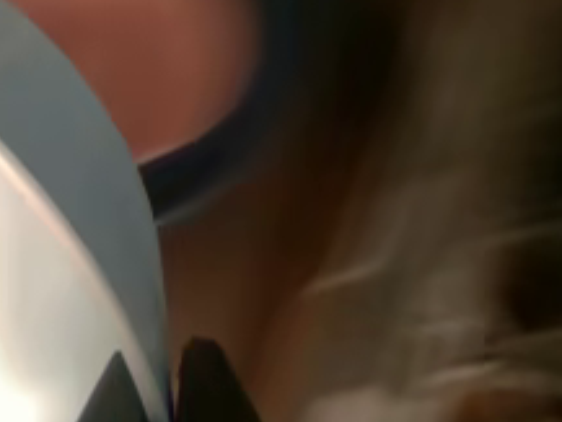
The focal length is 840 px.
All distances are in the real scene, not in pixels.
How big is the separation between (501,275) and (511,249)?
11mm

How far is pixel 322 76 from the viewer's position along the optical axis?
34.9 centimetres

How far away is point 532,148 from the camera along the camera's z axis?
0.36 m

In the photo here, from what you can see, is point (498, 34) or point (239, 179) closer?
point (239, 179)

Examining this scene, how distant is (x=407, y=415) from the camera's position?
34.0 centimetres

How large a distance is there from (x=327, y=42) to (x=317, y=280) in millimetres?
98

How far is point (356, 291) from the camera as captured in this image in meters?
0.34

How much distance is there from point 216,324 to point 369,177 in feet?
0.28

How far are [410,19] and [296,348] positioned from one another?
0.14 m

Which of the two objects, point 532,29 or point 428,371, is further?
point 532,29

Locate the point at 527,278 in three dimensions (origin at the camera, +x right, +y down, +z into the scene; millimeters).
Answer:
(95, 25, 357)

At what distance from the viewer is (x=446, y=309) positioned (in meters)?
0.35

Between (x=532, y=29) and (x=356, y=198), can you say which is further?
(x=532, y=29)

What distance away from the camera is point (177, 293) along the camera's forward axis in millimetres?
325

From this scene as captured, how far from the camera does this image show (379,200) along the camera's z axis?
0.35 meters

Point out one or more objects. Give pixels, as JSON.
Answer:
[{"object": "pale pink cup", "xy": [154, 34]}]

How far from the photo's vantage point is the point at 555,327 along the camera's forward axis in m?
0.36

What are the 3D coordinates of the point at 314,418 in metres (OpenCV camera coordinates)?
(0.011, 0.076, 0.330)
